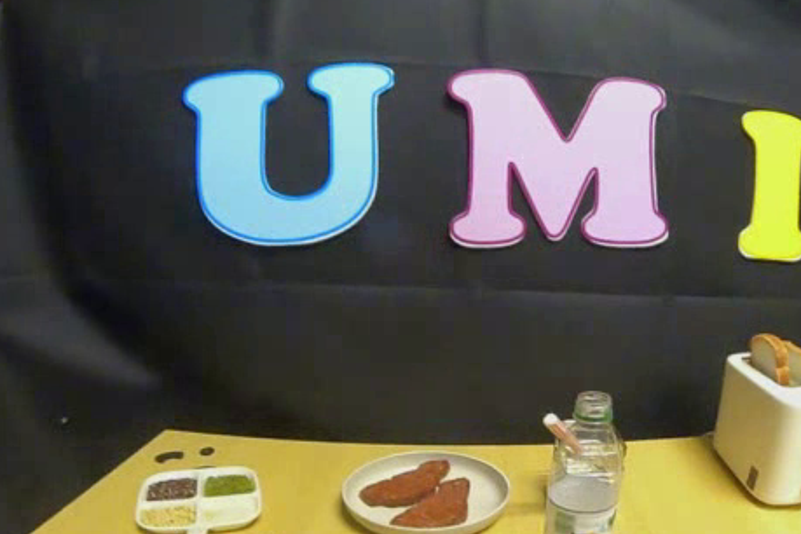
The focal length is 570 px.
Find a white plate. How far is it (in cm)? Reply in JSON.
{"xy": [491, 487], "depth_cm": 69.4}
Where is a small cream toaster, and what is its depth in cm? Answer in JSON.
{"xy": [786, 421], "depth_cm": 56.3}
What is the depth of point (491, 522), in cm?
59.4
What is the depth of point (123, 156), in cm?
78.4
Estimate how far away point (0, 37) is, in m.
0.704
